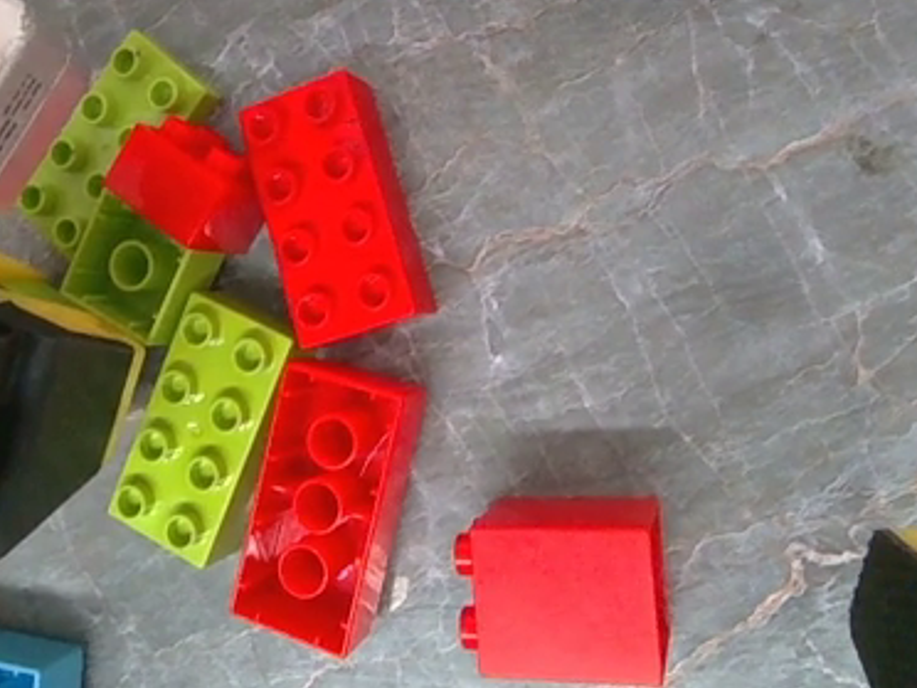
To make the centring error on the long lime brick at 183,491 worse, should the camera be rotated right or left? Right
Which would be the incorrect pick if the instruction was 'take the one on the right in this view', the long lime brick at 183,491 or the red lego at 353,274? The long lime brick
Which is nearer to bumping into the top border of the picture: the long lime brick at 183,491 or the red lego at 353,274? The red lego
